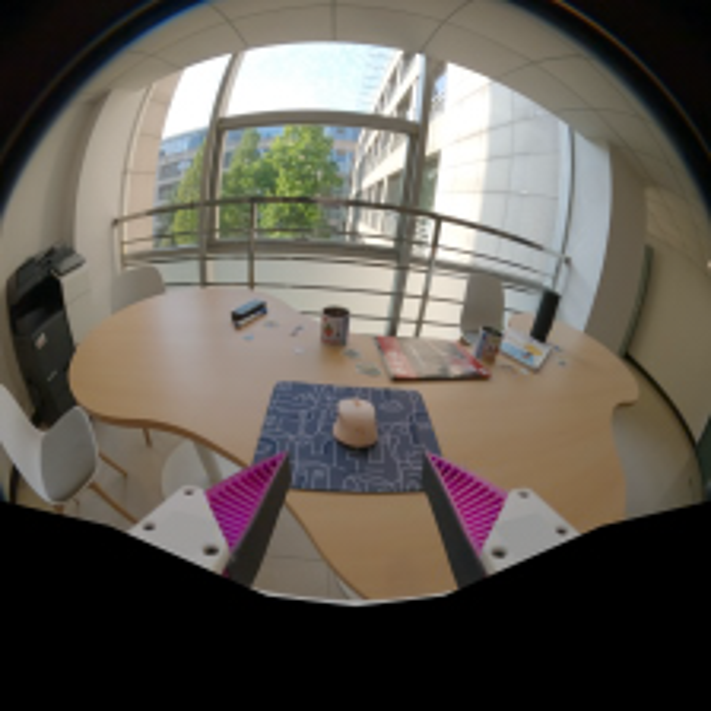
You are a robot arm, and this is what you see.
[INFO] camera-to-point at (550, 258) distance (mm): 2002
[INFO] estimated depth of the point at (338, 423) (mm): 442
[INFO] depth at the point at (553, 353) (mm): 862
